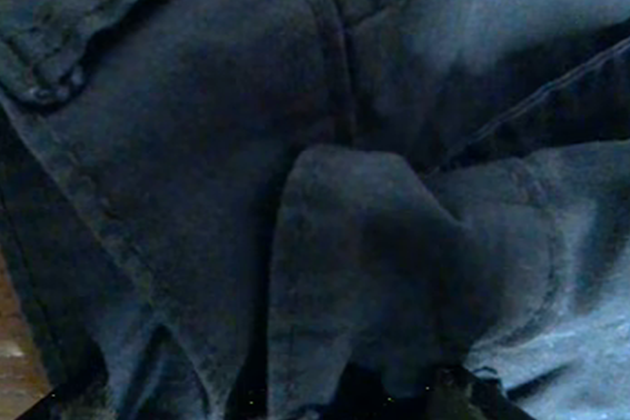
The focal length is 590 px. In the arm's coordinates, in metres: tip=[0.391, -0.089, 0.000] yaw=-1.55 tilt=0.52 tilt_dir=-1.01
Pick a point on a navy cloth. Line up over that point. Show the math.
Navy cloth: pixel (407, 126)
Going straight down, the gripper lands at: (263, 397)
Gap right in the picture ≈ 0.033 m
Gap up in the picture ≈ 0.041 m
Picture right, in the arm's axes = (cos(yaw), sin(yaw)) = (cos(-1.55), sin(-1.55)) = (0.021, -1.000)
Picture up, in the arm's axes = (-sin(yaw), cos(yaw)) = (1.000, 0.021)
Move = gap right · picture right + gap up · picture up = 0.033 · (0.021, -1.000) + 0.041 · (1.000, 0.021) = (0.042, -0.032) m
Target = tip + move = (0.391, -0.089) + (0.042, -0.032) = (0.433, -0.121) m
Distance to move = √(0.042² + (-0.032)²) = 0.053 m
Lined up before moving (within 0.02 m)? 0.053 ≥ 0.02, so no
